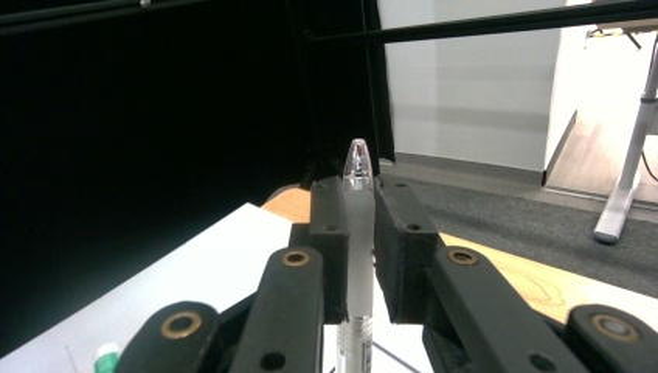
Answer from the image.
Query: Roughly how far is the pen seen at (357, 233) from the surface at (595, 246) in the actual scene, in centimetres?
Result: ~146.6 cm
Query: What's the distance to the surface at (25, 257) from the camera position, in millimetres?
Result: The camera is 780 mm from the surface at (25, 257).
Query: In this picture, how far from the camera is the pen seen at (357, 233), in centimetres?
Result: Roughly 9.3 cm from the viewpoint.
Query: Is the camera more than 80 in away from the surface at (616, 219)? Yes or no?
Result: No
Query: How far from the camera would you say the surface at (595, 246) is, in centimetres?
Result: 119.6 cm, roughly.
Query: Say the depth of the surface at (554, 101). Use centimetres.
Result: It's roughly 141.6 cm from the lens.
